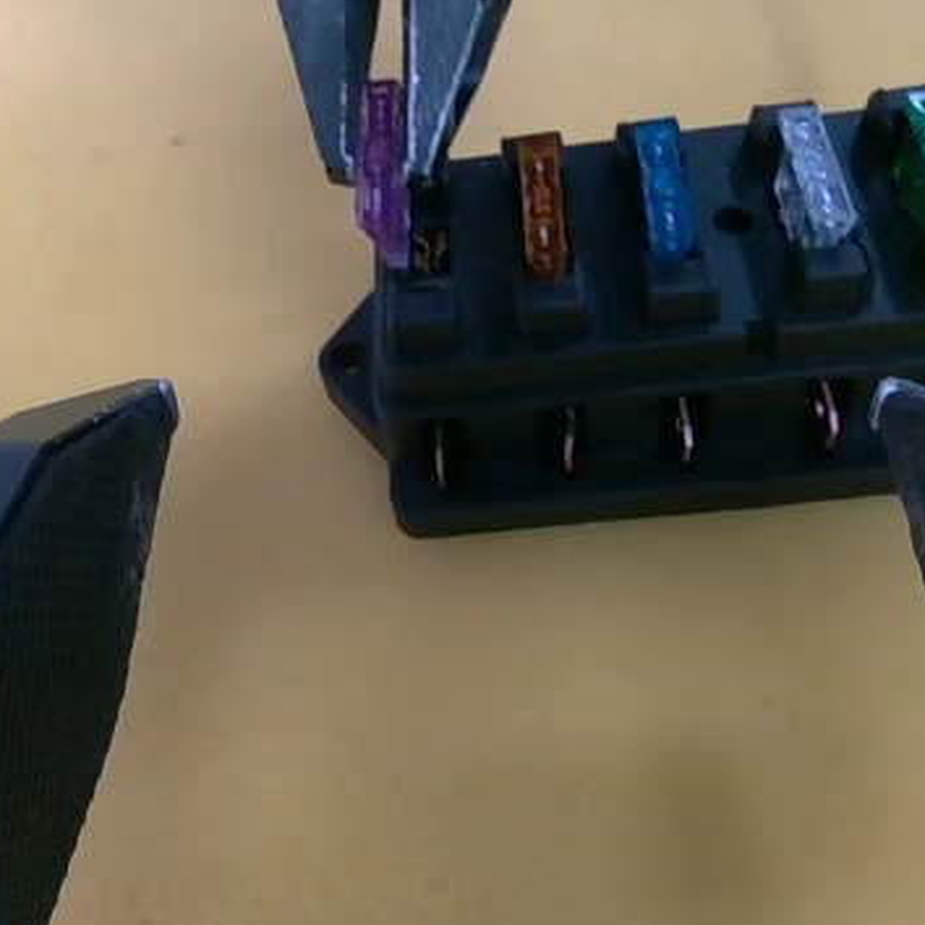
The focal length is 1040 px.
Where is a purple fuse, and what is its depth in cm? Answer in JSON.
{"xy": [380, 171], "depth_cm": 10.8}
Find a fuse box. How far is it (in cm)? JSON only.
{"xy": [651, 320], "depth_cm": 11.7}
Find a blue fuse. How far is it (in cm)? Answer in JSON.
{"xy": [657, 145], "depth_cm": 12.1}
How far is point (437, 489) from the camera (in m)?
0.126
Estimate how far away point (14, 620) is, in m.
0.067
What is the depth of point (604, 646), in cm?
12.5
